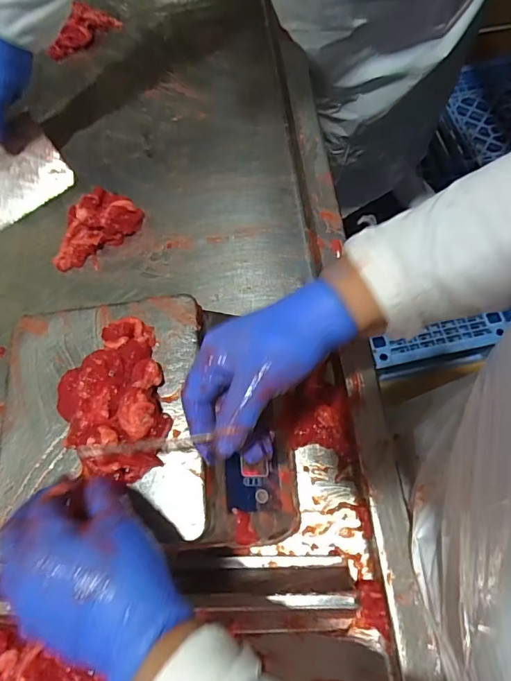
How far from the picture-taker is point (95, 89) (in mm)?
743

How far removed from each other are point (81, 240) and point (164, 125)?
0.23 metres

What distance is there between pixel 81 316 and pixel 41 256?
0.796 feet

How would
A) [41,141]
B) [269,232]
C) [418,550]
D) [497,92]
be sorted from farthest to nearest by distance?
[497,92] > [41,141] > [269,232] > [418,550]

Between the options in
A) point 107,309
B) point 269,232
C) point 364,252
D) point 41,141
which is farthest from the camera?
point 41,141

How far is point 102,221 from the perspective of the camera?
61.3cm

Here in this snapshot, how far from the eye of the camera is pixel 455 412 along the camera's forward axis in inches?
16.66

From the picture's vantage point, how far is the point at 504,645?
0.654 ft

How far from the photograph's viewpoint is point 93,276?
618mm

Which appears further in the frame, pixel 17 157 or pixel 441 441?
pixel 17 157

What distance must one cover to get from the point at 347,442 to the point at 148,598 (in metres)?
0.28

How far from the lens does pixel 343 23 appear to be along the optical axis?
24.77 inches

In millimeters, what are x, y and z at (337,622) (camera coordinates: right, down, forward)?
(77, 265, 431)

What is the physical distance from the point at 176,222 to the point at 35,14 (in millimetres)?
288

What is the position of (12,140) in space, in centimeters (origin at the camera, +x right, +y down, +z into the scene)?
(-34.7, -28.6, 65.6)

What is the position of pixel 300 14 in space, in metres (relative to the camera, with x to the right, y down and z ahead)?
(0.064, -0.459, 0.646)

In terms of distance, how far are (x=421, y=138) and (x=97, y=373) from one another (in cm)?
89.9

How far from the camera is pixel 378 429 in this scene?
46.8cm

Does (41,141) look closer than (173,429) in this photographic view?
No

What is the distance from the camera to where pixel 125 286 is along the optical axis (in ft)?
1.99

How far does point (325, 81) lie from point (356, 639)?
0.74m

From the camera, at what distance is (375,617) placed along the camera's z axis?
1.396 feet

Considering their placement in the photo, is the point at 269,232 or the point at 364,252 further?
the point at 269,232
